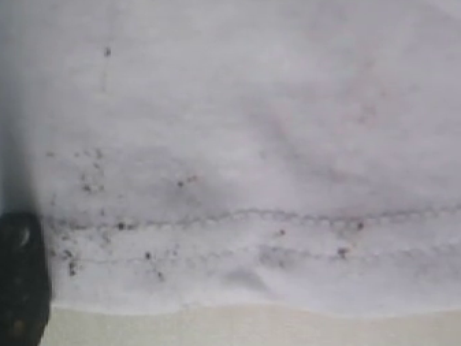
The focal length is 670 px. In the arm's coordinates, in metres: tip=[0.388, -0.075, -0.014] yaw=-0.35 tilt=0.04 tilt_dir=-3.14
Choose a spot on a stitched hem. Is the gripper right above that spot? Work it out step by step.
Stitched hem: pixel (312, 246)
Where the gripper would land: (318, 251)
Gap right in the picture ≈ 0.000 m
Gap up in the picture ≈ 0.001 m
Picture right, in the arm's axes = (cos(yaw), sin(yaw)) = (cos(-0.35), sin(-0.35)) = (0.939, -0.343)
Picture up, in the arm's axes = (-sin(yaw), cos(yaw)) = (0.343, 0.939)
Move = gap right · picture right + gap up · picture up = 0.000 · (0.939, -0.343) + 0.001 · (0.343, 0.939) = (0.000, 0.001) m
New position = tip + move = (0.388, -0.075) + (0.000, 0.001) = (0.388, -0.074) m
Length of the move = √(0.000² + 0.001²) = 0.001 m
Lined up (within 0.02 m)? 0.001 < 0.02, so yes
